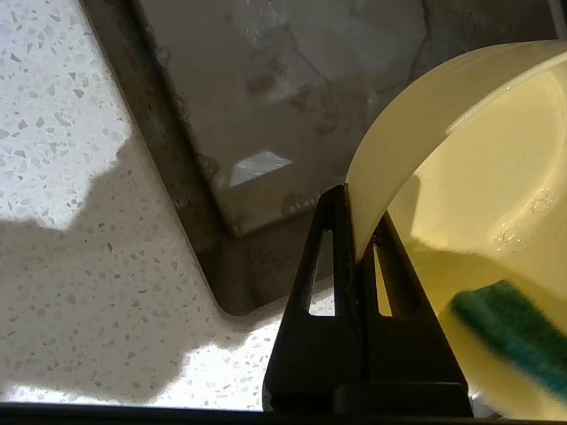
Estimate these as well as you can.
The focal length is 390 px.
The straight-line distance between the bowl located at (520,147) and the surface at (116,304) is 19.5 cm.
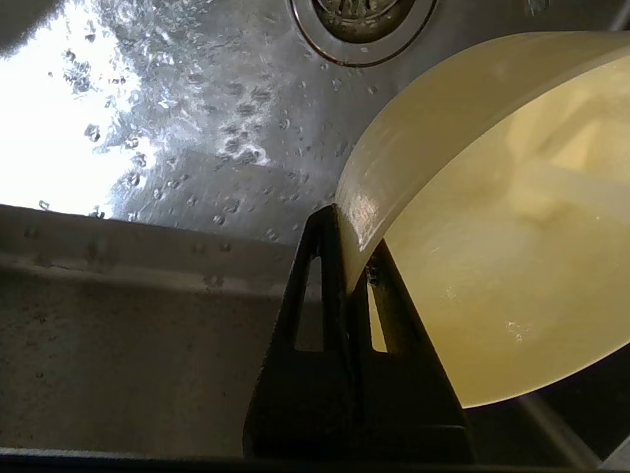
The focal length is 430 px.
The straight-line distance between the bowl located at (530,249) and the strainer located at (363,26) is 22.6 cm.
